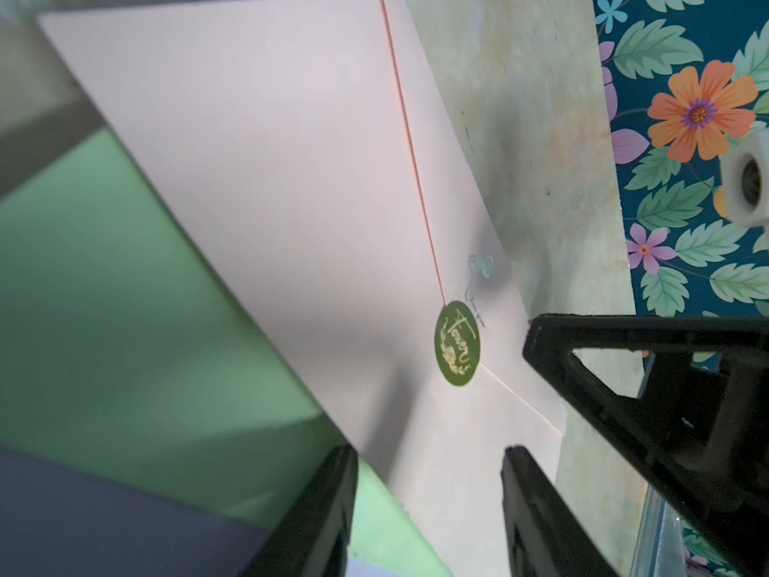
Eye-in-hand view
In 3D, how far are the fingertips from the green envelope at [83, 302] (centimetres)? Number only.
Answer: 8
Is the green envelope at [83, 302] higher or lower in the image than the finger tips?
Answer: higher
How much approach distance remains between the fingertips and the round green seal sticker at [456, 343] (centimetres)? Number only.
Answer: 5
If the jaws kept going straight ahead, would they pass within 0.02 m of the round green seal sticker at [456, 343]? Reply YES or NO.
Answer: YES
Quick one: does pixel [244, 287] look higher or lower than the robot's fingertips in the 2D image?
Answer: higher
